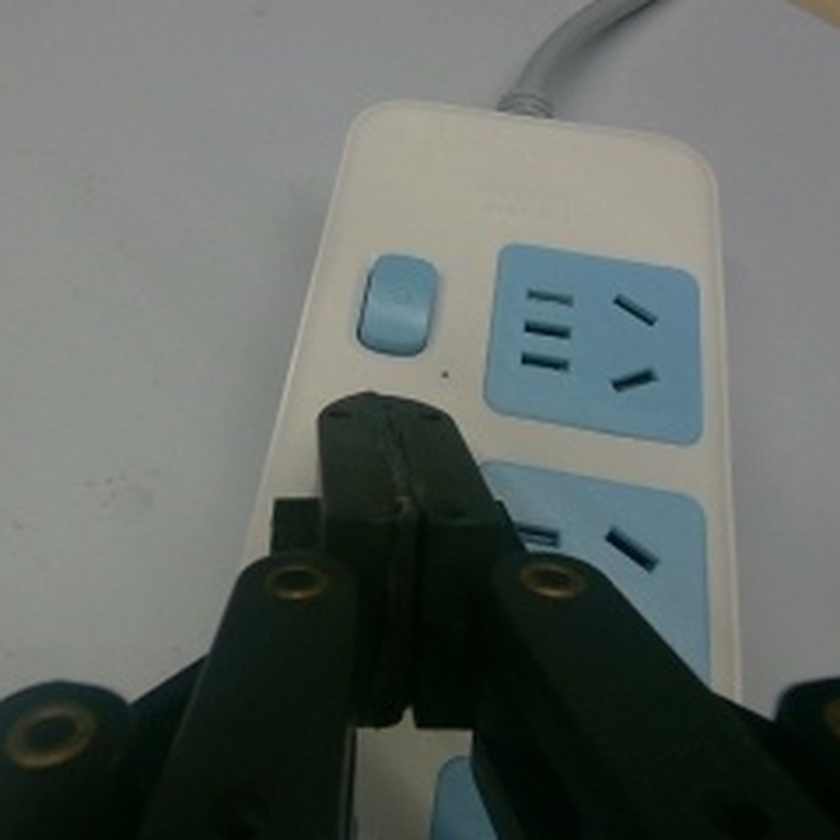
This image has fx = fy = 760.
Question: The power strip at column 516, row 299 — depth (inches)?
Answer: 5.0

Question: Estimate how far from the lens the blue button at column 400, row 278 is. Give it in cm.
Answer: 12.7

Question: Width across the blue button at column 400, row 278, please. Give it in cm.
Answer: 1.1

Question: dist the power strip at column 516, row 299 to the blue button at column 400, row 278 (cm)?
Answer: 1.9

